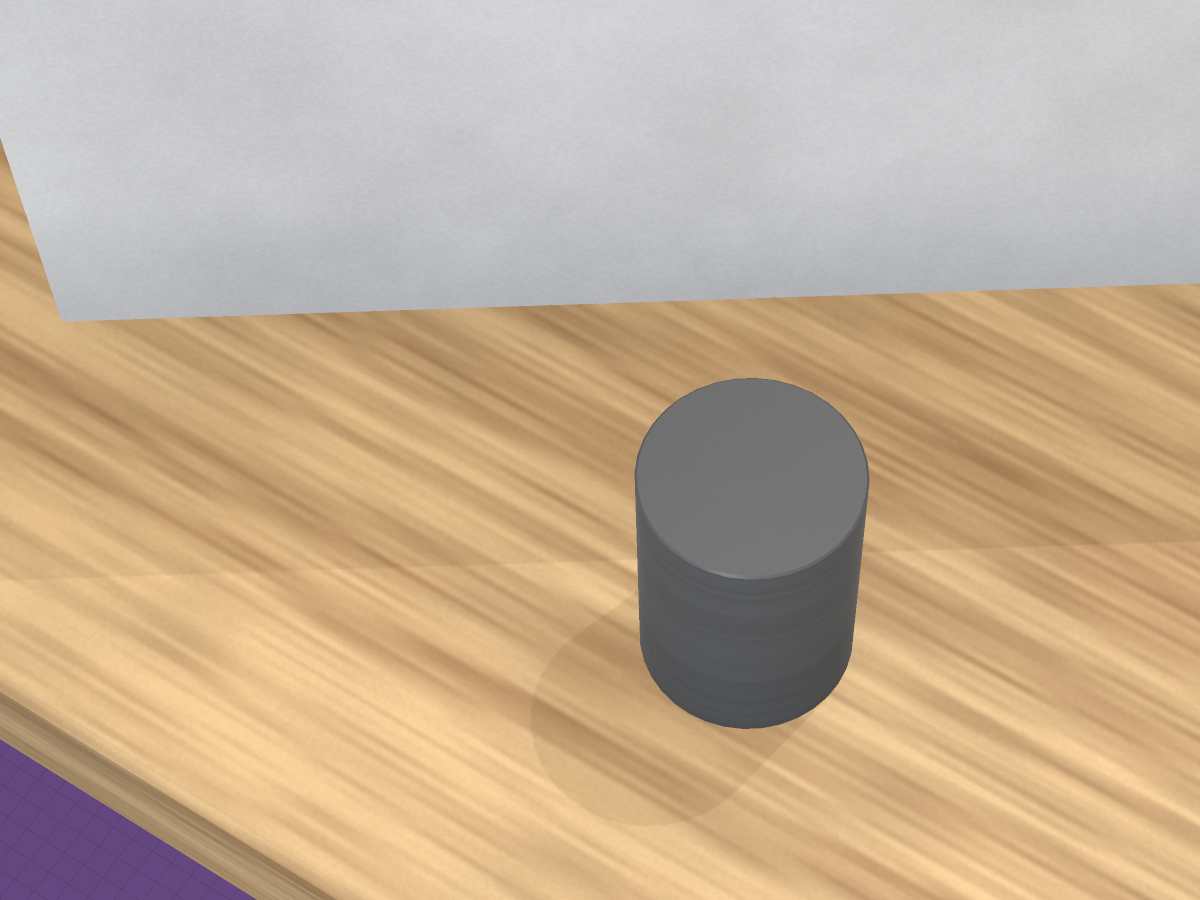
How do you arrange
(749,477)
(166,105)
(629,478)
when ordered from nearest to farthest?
(749,477) < (166,105) < (629,478)

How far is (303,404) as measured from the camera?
505mm

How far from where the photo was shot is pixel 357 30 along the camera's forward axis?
44.8 centimetres

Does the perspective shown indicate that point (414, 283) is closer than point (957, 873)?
No

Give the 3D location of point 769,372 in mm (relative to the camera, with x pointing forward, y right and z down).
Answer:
(506, 30, -14)

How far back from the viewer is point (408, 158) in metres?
0.48

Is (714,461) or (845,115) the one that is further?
(845,115)

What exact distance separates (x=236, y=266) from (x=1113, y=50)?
15.5 cm

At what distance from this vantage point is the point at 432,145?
474 millimetres

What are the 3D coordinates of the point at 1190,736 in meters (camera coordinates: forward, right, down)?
(0.467, 0.096, 0.047)

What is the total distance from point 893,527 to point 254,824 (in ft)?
0.39

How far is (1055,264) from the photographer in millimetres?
507

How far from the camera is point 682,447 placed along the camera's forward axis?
43.8 cm

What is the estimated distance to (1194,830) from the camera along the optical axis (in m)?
0.46

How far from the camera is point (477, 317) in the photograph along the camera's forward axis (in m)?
0.51

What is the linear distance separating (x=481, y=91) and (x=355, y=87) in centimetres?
2.0

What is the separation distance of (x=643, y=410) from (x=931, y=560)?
0.06m
